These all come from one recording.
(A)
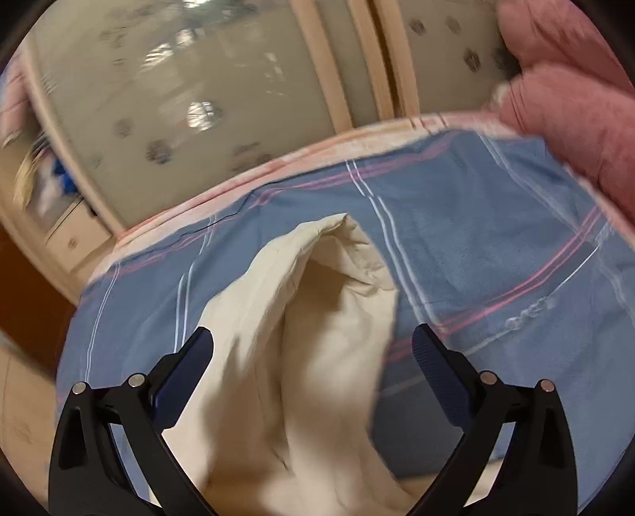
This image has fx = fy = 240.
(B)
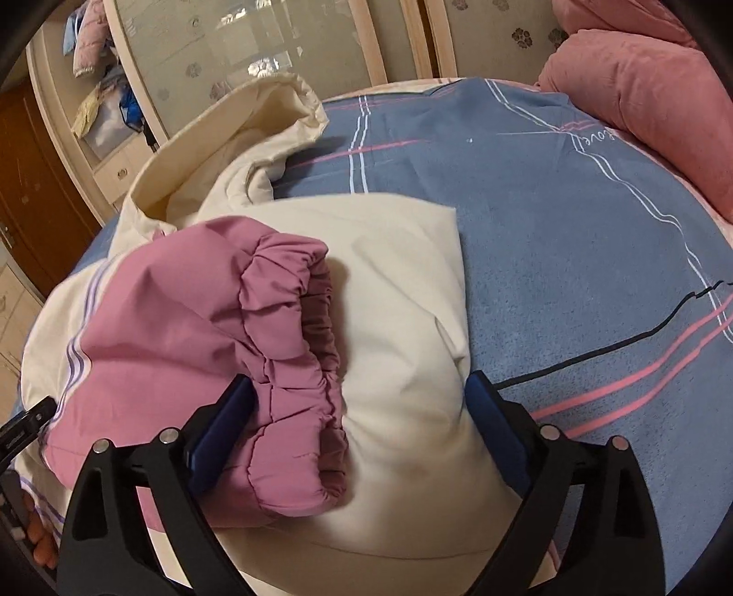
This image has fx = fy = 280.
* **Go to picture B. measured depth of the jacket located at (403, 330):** 10.9 centimeters
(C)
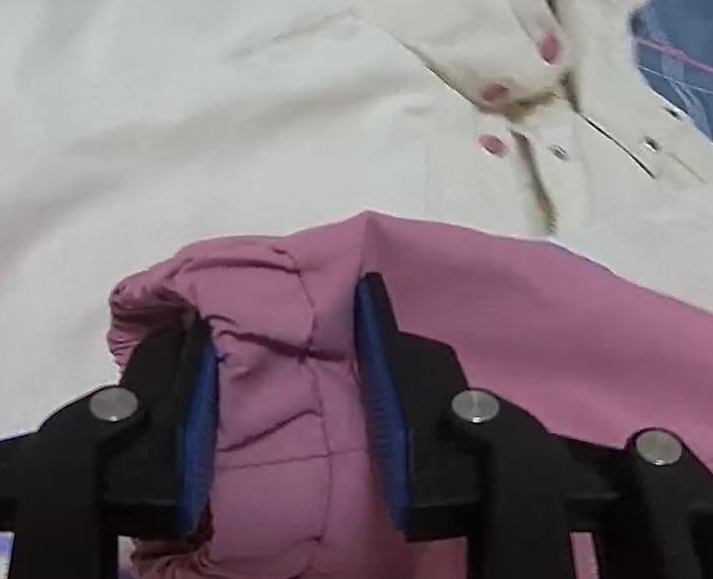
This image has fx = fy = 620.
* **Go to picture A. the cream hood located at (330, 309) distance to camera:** 19.5 centimeters
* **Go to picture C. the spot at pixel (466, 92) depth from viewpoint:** 33.2 centimeters
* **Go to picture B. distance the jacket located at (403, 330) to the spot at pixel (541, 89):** 86.8 centimeters
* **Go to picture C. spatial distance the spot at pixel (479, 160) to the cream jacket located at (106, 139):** 18.7 centimeters
